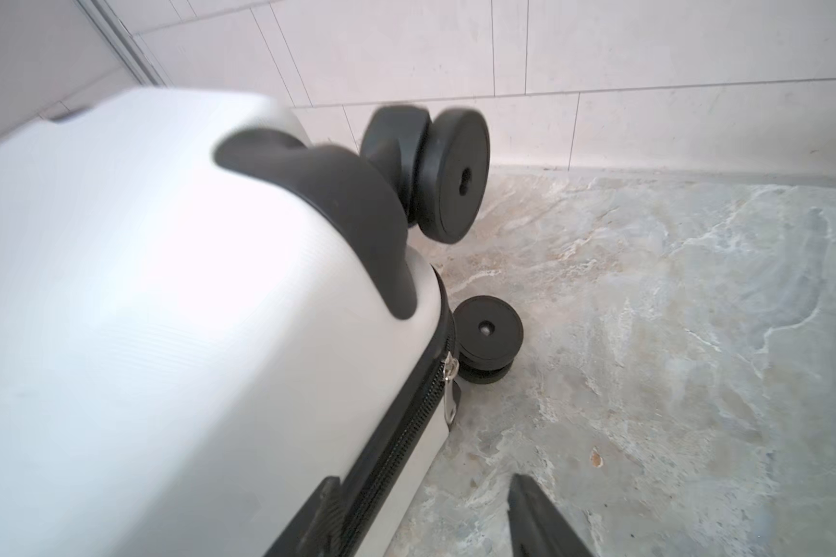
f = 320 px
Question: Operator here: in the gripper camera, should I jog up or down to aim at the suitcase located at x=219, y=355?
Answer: up

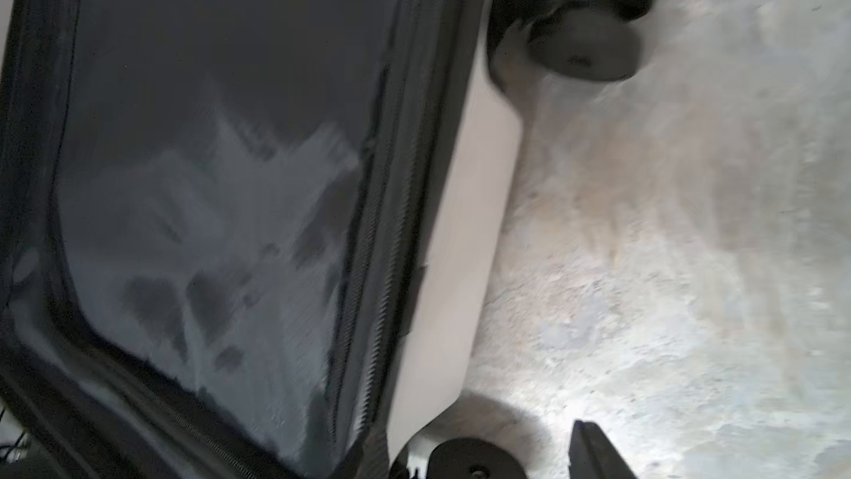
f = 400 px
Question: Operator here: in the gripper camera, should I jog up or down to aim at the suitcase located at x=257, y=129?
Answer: up

